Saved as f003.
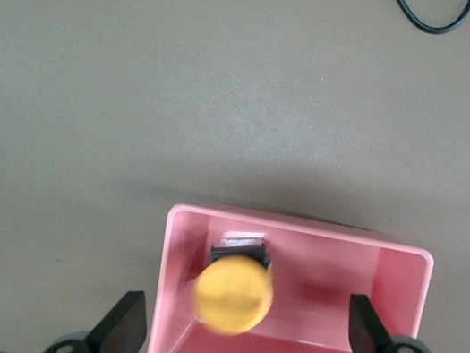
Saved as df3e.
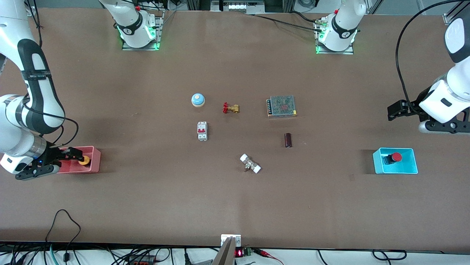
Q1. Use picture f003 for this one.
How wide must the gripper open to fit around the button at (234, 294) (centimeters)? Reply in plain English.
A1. Edge to edge, the button at (234, 294) spans 4.2 cm.

